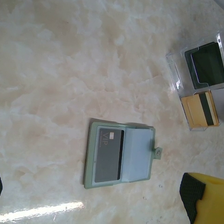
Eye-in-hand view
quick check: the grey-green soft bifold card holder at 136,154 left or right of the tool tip right
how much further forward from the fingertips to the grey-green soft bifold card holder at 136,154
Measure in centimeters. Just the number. 19.8
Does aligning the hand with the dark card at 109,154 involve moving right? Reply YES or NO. YES
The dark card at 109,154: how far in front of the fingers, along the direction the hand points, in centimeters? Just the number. 17.2
